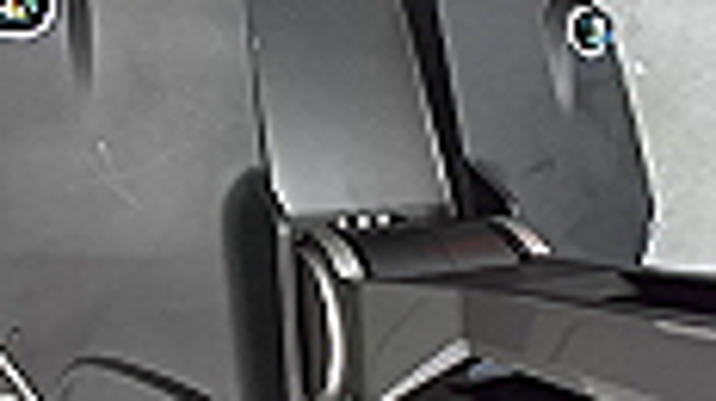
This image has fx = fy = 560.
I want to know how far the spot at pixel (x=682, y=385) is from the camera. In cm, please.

The spot at pixel (x=682, y=385) sits about 20.5 centimetres away.

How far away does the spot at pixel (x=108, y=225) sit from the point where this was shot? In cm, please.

Close to 39.0 centimetres.

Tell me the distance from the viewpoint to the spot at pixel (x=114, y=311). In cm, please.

Roughly 38.2 centimetres.

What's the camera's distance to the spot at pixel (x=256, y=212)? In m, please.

The camera is 0.417 metres from the spot at pixel (x=256, y=212).

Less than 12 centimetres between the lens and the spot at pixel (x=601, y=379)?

no

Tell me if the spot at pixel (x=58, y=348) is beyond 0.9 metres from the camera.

no

